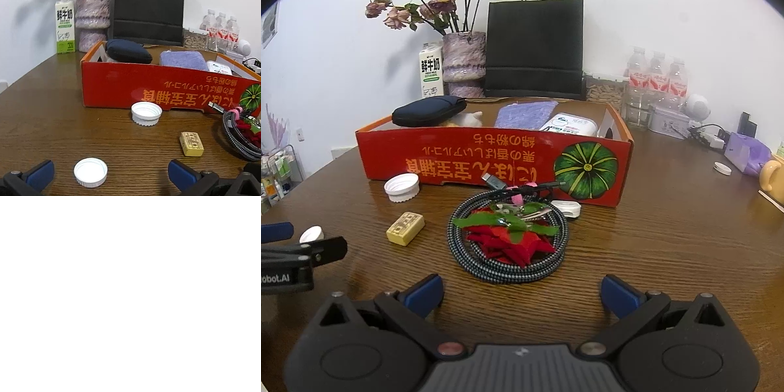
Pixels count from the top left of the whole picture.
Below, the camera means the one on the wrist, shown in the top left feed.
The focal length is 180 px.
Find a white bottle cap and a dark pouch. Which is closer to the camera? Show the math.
White bottle cap: at (91, 172), depth ≈ 15.9 cm
Dark pouch: at (128, 51), depth ≈ 26.8 cm
Compare the depths: 15.9 < 26.8
Closer: white bottle cap
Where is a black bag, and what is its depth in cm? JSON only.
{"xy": [148, 6], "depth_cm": 55.6}
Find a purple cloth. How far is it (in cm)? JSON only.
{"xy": [183, 59], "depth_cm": 36.6}
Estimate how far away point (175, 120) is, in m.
0.255
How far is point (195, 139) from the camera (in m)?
0.196
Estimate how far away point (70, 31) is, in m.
0.635
